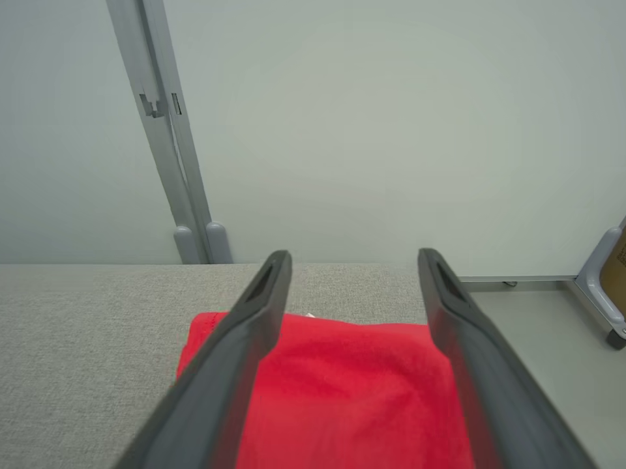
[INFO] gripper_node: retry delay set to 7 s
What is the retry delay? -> 7 s
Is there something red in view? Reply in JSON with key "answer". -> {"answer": "yes"}
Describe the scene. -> Two dark gripper fingers reach over a bright red piece of fabric lying on a grey textured surface. Behind it are pale, plain panels with metal frames. Part of the floor and a piece of furniture show at the right edge.
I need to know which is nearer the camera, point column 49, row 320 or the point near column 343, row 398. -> the point near column 343, row 398
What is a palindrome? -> A palindrome is a word or phrase that reads the same forwards and backwards.
